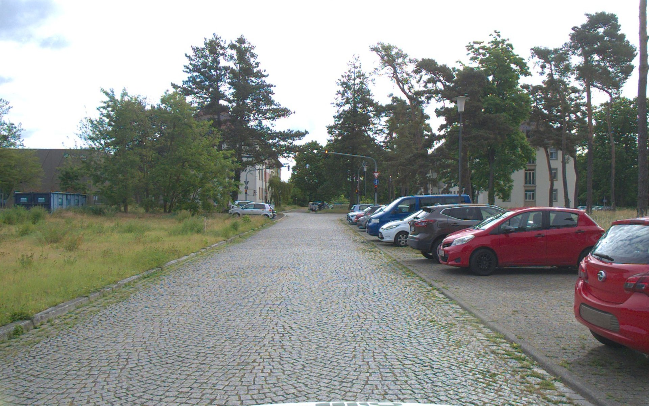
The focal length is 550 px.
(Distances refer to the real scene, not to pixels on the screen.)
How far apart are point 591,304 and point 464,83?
4502 cm

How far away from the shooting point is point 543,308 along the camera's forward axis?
847 cm

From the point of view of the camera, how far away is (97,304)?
878 centimetres

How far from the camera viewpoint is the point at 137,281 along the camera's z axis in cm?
1118

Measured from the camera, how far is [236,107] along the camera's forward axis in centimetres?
6189

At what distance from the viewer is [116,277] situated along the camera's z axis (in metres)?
10.6

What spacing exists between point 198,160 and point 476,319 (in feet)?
125

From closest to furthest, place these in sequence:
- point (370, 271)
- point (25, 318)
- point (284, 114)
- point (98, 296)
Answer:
point (25, 318)
point (98, 296)
point (370, 271)
point (284, 114)

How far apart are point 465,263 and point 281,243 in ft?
33.9

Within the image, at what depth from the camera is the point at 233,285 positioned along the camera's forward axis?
10.4 metres

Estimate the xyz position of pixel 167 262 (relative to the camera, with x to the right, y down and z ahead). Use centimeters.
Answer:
(-412, 151, 1382)

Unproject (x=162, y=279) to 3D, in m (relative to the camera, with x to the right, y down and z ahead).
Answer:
(-3.56, 1.61, 11.58)

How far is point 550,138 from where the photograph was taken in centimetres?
7814

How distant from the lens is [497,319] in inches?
303

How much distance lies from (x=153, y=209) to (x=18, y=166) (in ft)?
129

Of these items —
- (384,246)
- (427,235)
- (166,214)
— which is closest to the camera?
(427,235)

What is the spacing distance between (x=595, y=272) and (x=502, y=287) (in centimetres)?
476

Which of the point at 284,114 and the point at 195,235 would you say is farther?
the point at 284,114

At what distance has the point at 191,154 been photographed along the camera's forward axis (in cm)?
4359

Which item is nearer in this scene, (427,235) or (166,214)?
(427,235)

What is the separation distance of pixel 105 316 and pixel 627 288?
6.52 m

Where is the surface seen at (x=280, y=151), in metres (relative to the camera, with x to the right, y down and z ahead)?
(-5.70, -5.37, 63.21)

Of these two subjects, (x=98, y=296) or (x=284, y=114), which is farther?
(x=284, y=114)
